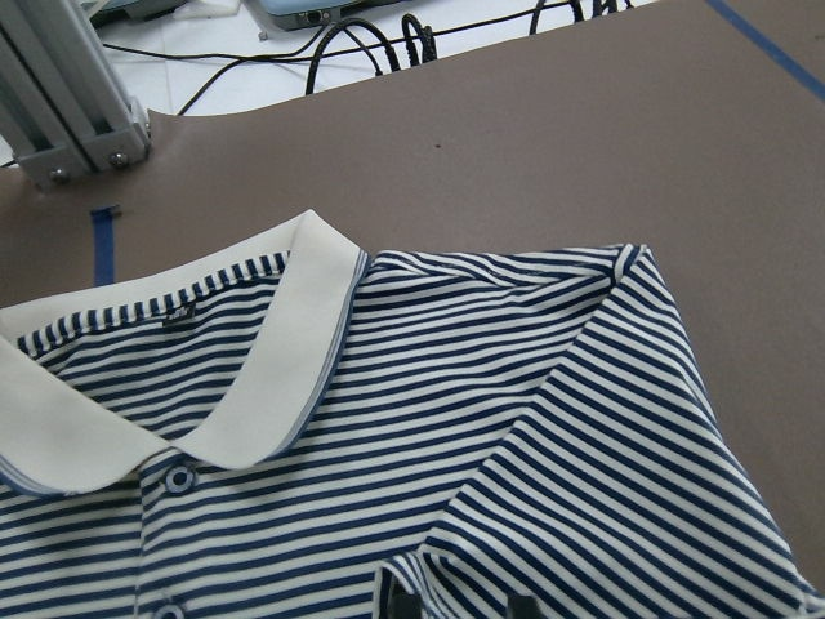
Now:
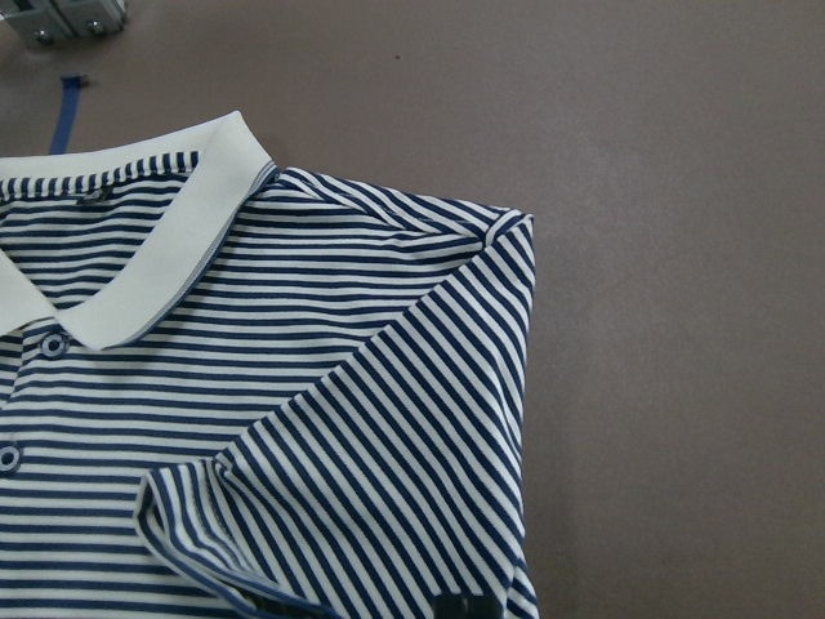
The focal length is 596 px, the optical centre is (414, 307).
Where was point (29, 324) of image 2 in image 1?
[145, 461]
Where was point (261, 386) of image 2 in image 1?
[434, 465]
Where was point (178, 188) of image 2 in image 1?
[272, 291]
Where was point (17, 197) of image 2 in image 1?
[84, 332]
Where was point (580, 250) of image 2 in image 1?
[685, 273]
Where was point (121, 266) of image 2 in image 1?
[231, 380]
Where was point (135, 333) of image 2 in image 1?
[283, 441]
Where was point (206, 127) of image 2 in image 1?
[282, 228]
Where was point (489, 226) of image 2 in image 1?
[613, 261]
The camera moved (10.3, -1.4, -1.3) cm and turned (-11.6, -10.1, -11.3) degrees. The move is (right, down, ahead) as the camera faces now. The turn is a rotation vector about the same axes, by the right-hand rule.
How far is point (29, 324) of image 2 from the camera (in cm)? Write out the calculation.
Same point in image 1: (145, 461)
Lens distortion: small
Without the rotation = (145, 461) rotated by (11.6, 10.1, 11.3) degrees = (256, 291)
Parallax in x = 256 − 29 = 227 px
Pixels from centre = 256 − 414 = -158 px
Depth = (focal length × move right − pixels from centre × move ahead) ÷ parallax = (596 × 10.3 − (-158) × (-1.3)) ÷ 227 = (6138.8 − 205.4) ÷ 227 = 5933.4 ÷ 227 = 26.1 cm
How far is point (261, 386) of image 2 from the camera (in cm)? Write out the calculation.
Same point in image 1: (434, 465)
Lens distortion: small
Without the rotation = (434, 465) rotated by (11.6, 10.1, 11.3) degrees = (519, 354)
Parallax in x = 519 − 261 = 258 px
Pixels from centre = 519 − 414 = 105 px
Depth = (focal length × move right − pixels from centre × move ahead) ÷ parallax = (596 × 10.3 − 105 × (-1.3)) ÷ 258 = (6138.8 − (-136.5)) ÷ 258 = 6275.3 ÷ 258 = 24.3 cm
